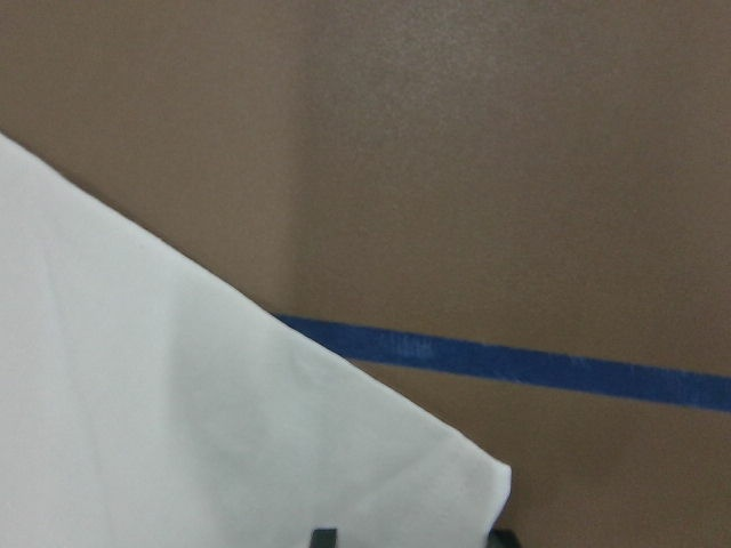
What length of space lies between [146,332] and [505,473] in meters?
0.11

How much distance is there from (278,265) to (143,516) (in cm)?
8.4

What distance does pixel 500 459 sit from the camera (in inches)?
6.04

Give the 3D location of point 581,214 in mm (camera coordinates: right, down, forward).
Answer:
(63, -17, 154)

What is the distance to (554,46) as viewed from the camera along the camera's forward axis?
0.507 feet

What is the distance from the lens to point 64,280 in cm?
15.6

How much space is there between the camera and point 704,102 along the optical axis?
0.504 ft

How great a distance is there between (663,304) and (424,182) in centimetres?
7.8

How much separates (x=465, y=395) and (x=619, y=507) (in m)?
0.06

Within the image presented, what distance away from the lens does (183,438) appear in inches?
6.08

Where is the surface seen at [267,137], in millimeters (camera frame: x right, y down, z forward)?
(-29, -40, 156)

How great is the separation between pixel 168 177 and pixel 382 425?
0.10 metres

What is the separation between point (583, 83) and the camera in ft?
0.51

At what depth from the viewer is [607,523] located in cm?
15.3

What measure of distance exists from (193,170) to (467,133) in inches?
3.20

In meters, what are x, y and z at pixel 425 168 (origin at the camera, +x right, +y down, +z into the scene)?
(0.017, -0.030, 0.155)

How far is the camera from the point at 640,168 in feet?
0.50

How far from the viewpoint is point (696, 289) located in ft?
0.50
